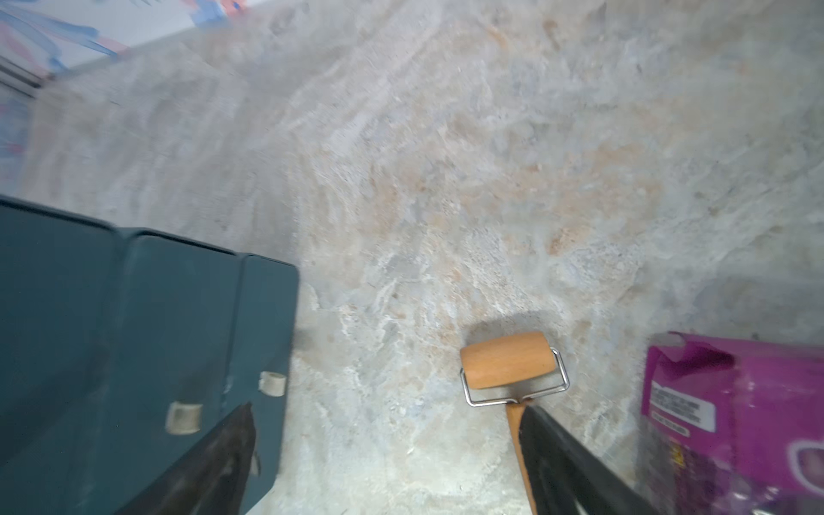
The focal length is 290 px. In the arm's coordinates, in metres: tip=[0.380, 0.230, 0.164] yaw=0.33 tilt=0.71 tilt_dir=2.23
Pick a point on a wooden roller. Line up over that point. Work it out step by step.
Wooden roller: at (508, 362)
Going straight down, the gripper lands at: (446, 361)
Error right in the picture: about 0.046 m
Error up in the picture: about 0.005 m
Picture right, in the arm's axes = (cos(yaw), sin(yaw)) = (cos(0.33), sin(0.33)) = (0.946, 0.324)
Picture up, in the arm's axes = (-sin(yaw), cos(yaw)) = (-0.324, 0.946)
Move = error right * picture right + error up * picture up = 0.046 * (0.946, 0.324) + 0.005 * (-0.324, 0.946) = (0.042, 0.020) m
Goal = tip + move = (0.380, 0.230) + (0.042, 0.020) = (0.422, 0.250) m
Length of the move = sqrt(0.042^2 + 0.020^2) = 0.047 m
Lined up before moving (within 0.02 m)? 0.047 >= 0.02, so no
